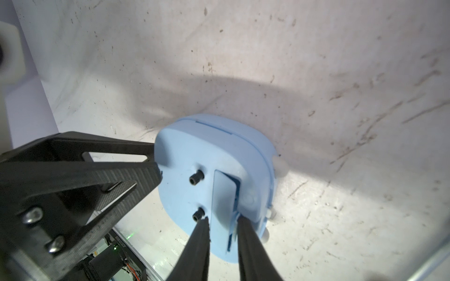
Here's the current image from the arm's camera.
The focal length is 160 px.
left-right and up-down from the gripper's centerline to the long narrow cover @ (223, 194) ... 0.0 centimetres right / 1.8 centimetres up
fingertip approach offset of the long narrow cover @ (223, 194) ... 0.6 centimetres
